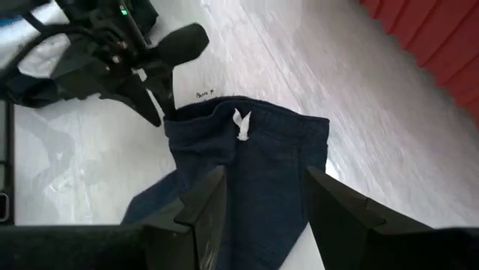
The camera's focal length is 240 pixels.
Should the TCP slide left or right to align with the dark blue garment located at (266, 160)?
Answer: Looks like right.
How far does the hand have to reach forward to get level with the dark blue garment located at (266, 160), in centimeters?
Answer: 18.4 centimeters along the approach axis.
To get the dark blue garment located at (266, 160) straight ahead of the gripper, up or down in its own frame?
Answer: The gripper should go down.
